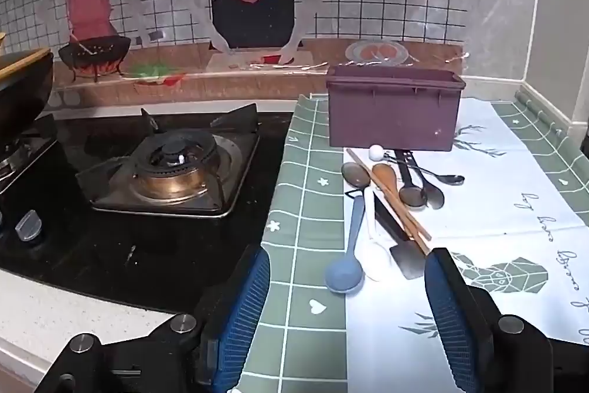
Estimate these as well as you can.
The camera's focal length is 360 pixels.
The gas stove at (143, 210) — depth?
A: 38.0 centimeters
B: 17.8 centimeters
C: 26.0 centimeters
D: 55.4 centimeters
A
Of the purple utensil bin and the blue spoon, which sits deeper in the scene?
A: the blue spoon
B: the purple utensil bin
B
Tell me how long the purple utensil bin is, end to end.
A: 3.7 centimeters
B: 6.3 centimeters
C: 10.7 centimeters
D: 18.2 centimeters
D
